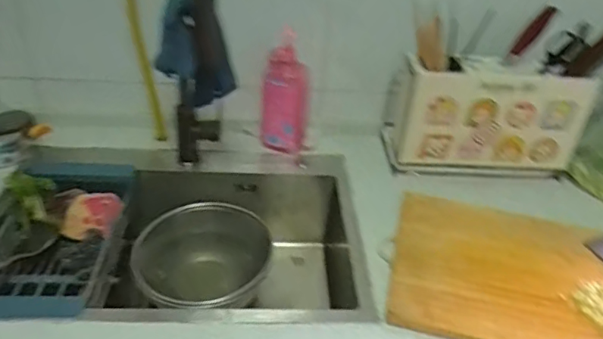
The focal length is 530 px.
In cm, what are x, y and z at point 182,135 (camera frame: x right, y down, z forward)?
(-24.0, -6.9, 106.6)

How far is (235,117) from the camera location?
1.12 m

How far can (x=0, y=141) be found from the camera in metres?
0.97

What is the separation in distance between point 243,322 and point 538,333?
16.92 inches

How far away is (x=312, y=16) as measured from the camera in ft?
3.37

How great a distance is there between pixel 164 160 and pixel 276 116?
25.4 centimetres

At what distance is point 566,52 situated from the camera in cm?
94.4

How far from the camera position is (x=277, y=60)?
1057 mm

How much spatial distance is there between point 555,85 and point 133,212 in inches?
32.48

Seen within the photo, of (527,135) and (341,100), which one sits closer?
(527,135)

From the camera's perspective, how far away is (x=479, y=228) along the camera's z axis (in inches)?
37.51

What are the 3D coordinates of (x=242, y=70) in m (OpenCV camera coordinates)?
(-0.112, -0.187, 1.000)

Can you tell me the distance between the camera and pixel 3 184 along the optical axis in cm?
94.0

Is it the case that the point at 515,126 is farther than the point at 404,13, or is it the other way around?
the point at 404,13

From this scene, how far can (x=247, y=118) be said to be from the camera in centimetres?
116.9

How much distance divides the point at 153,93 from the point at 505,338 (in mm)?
793

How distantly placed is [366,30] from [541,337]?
66.9cm

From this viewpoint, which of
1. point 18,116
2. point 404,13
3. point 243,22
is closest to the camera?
point 243,22

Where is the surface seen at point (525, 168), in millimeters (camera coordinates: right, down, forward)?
(457, -2, 1081)

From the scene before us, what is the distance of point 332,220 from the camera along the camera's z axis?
1.16m

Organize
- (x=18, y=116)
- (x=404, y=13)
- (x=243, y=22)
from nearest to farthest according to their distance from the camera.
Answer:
(x=243, y=22)
(x=18, y=116)
(x=404, y=13)

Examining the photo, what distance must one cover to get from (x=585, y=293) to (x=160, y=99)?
85.4 cm
